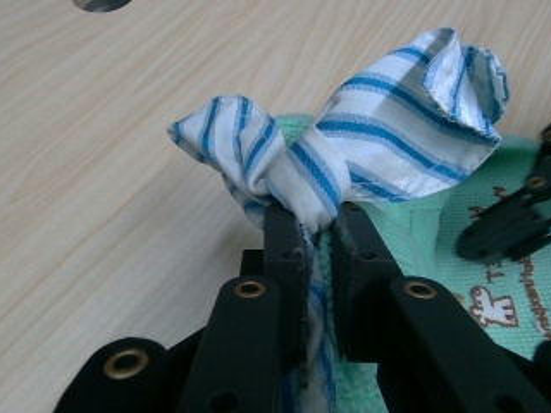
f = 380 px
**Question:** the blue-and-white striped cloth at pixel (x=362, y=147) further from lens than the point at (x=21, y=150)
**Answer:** no

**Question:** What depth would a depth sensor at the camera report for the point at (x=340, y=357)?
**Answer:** 3.3 inches

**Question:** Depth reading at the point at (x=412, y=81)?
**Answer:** 4.0 inches

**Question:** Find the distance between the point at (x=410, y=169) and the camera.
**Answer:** 4.3 inches

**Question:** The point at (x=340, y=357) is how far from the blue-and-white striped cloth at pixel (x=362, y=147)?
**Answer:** 2.2 inches

